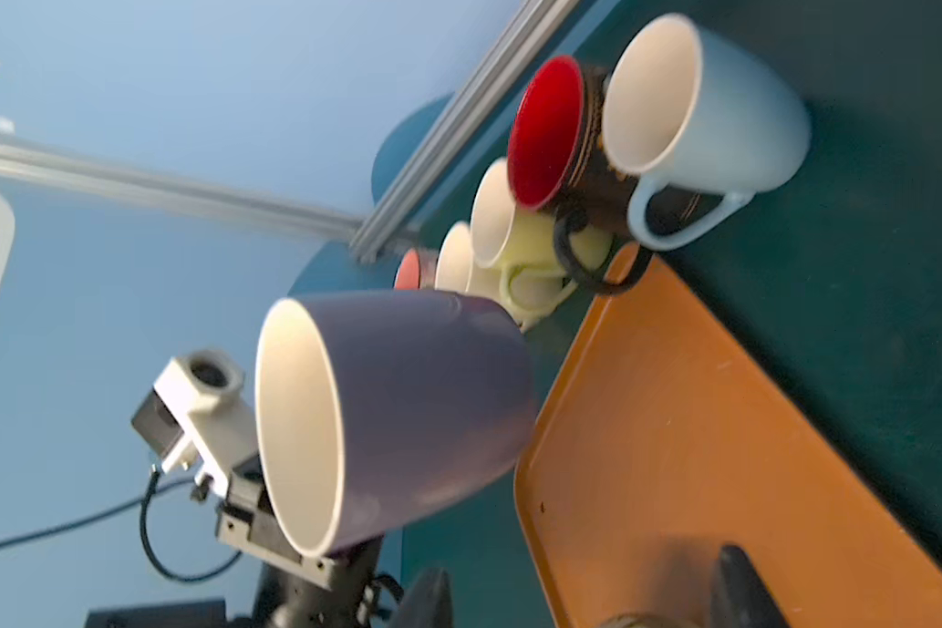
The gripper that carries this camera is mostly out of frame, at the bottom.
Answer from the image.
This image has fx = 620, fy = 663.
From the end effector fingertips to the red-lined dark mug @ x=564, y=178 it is twelve inches.
